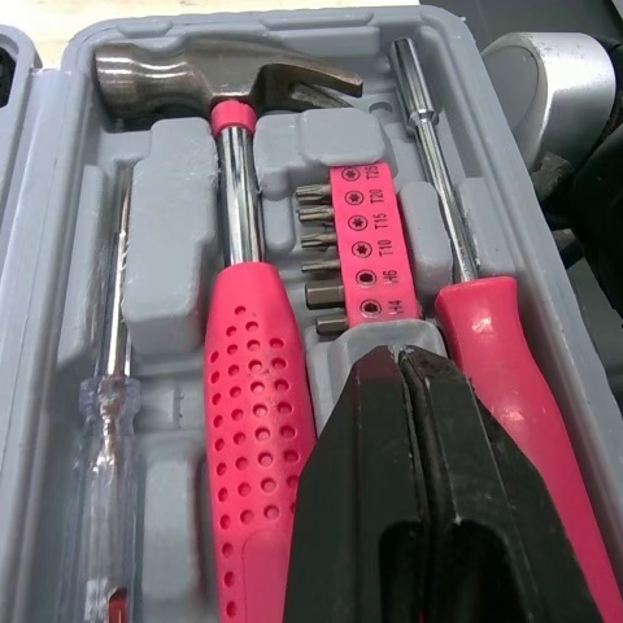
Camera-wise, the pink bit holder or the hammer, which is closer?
the pink bit holder
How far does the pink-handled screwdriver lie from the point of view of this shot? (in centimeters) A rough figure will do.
10 centimeters
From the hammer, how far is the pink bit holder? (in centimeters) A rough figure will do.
6 centimeters
